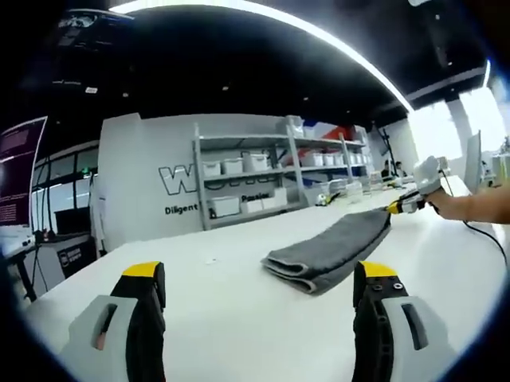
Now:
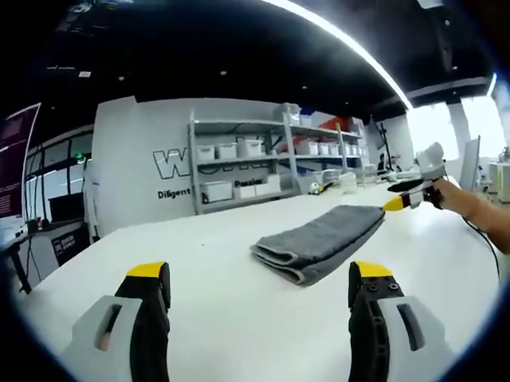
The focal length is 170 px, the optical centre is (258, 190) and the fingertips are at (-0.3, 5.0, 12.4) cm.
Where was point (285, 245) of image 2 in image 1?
[295, 257]
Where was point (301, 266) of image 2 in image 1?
[312, 276]
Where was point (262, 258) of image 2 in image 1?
[273, 270]
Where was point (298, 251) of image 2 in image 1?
[308, 262]
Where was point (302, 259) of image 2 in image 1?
[313, 269]
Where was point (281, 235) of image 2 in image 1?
[291, 248]
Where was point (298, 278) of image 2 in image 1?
[309, 287]
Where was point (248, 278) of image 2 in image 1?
[260, 291]
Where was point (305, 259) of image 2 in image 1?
[316, 270]
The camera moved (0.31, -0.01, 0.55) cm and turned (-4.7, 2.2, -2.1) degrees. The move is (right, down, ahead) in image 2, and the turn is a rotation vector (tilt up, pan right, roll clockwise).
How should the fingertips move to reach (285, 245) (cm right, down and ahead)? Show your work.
Same point in image 1: (295, 257)
Lens distortion: small
Without the rotation = (295, 257) rotated by (4.7, -2.2, 2.1) degrees = (285, 242)
Parallax in y = 242 − 245 = -3 px, too small to triangulate
Depth by eye ≈ 28.4 cm
Right of the camera ≈ 4.8 cm
Down from the camera ≈ 9.7 cm
From the fingertips = (right, down, depth) − fingertips = (4.8, 9.7, 28.4) − (-0.3, 5.0, 12.4) = (5.1, 4.7, 16.0) cm
If I closed now, would that point be between the fingertips? no
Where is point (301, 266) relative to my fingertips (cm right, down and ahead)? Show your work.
Same point in image 1: (312, 276)
Lens distortion: too large to triangulate
Depth by eye ≈ 21.9 cm
Right of the camera ≈ 6.2 cm
Down from the camera ≈ 10.9 cm
From the fingertips = (right, down, depth) − fingertips = (6.2, 10.9, 21.9) − (-0.3, 5.0, 12.4) = (6.5, 5.9, 9.5) cm
If I closed now, would that point be between the fingertips? no
